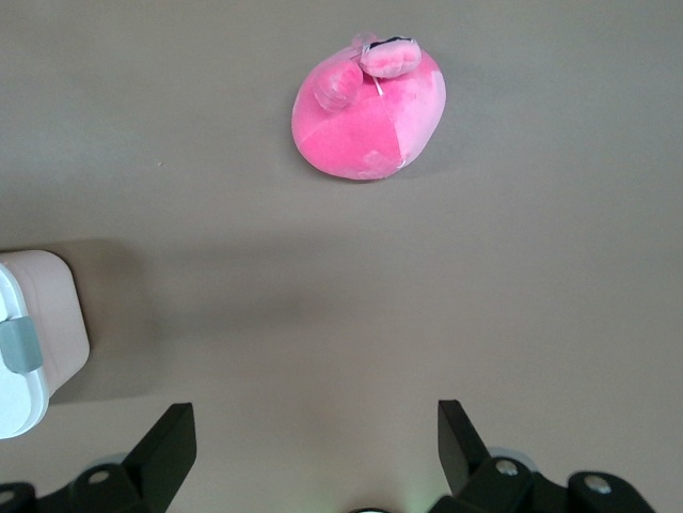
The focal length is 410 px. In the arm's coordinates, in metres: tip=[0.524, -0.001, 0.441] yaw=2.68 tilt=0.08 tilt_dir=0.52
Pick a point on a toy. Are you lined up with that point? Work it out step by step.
Toy: at (368, 106)
Spot straight below the gripper: (347, 242)
Offset right in the image ≈ 0.026 m
Offset up in the image ≈ 0.164 m
Image right, in the arm's axes = (cos(yaw), sin(yaw)) = (cos(2.68), sin(2.68)) = (-0.895, 0.445)
Image up, in the arm's axes = (-sin(yaw), cos(yaw)) = (-0.445, -0.895)
Move = offset right × image right + offset up × image up = 0.026 × (-0.895, 0.445) + 0.164 × (-0.445, -0.895) = (-0.096, -0.135) m
Goal = tip + move = (0.524, -0.001) + (-0.096, -0.135) = (0.428, -0.136) m
Length of the move = √((-0.096)² + (-0.135)²) = 0.166 m
Lined up (within 0.02 m)? 0.166 ≥ 0.02, so no
